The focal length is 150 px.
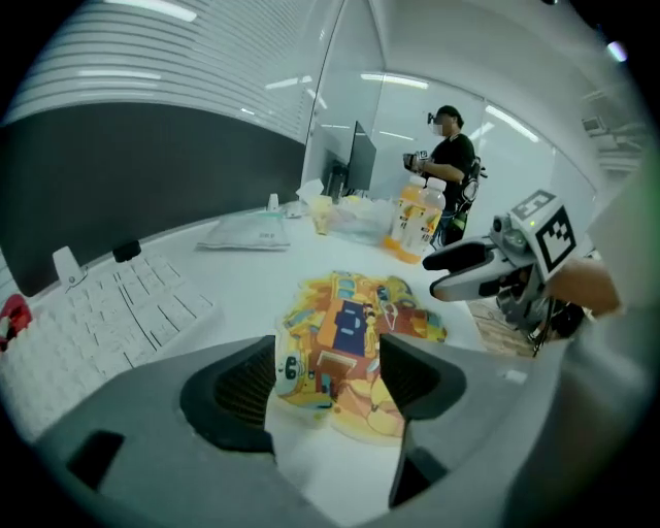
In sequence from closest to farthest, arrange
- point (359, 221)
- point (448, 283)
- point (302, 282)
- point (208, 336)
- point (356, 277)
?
point (208, 336) < point (448, 283) < point (302, 282) < point (356, 277) < point (359, 221)

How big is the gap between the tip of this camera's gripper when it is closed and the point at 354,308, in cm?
8.2

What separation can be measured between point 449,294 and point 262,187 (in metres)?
0.52

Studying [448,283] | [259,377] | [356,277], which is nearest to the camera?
[259,377]

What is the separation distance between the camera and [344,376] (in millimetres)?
114

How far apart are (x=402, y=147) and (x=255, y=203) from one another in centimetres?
182.8

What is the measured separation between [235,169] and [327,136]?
633 millimetres

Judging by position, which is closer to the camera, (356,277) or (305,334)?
(305,334)

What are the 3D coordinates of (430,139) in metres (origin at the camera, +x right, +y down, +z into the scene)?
(1.115, -1.339, 1.292)

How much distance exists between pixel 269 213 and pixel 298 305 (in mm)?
342

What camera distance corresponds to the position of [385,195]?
175.0 cm

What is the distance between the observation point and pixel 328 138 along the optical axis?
73.9cm

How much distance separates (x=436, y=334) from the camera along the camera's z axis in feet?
0.55

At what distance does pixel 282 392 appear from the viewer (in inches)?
3.70

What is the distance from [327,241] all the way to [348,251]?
0.06 meters

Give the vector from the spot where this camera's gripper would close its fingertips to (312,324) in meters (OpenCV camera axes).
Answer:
(-0.026, 0.015, 0.048)

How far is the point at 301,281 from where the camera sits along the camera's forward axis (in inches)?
8.62

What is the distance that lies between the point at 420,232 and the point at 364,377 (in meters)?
0.30

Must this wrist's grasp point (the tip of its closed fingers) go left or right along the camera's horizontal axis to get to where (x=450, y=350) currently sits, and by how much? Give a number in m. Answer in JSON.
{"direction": "right", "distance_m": 0.044}

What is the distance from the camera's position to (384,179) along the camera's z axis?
1677 millimetres

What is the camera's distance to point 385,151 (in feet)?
5.03

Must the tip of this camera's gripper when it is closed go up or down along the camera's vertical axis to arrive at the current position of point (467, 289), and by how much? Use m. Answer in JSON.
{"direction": "up", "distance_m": 0.021}

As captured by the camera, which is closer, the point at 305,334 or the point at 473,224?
the point at 305,334

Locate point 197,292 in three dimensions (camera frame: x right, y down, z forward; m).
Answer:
(-0.139, 0.034, 0.132)

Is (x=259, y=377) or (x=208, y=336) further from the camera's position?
(x=208, y=336)

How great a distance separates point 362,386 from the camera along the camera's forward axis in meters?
0.11

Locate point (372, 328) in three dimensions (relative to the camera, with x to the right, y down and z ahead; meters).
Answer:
(0.048, 0.078, 0.165)
